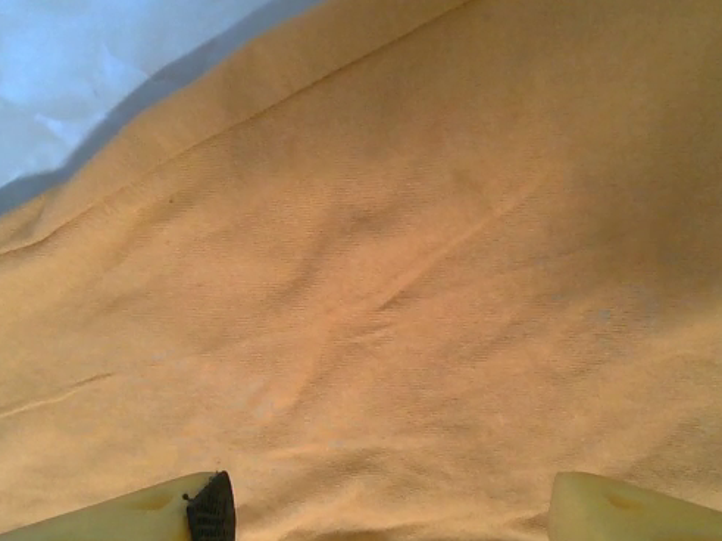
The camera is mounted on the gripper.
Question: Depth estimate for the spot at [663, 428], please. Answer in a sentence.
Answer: The spot at [663, 428] sits about 4.7 inches away.

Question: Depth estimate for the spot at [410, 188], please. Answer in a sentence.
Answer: The spot at [410, 188] sits about 4.8 inches away.

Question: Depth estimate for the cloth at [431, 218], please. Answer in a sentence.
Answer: The cloth at [431, 218] sits about 4.9 inches away.

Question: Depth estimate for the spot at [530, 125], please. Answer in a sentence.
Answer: The spot at [530, 125] sits about 4.3 inches away.

